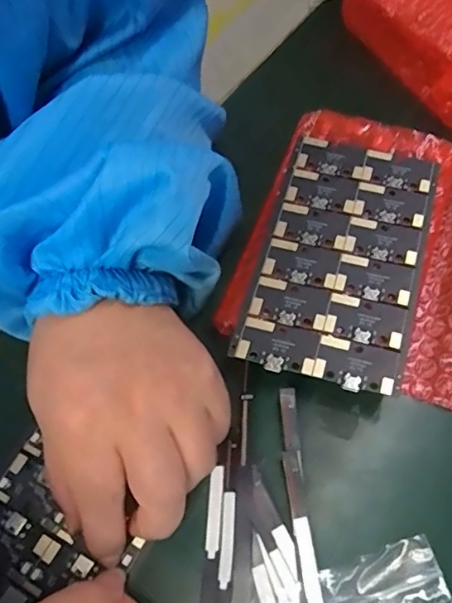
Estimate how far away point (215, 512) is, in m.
0.23
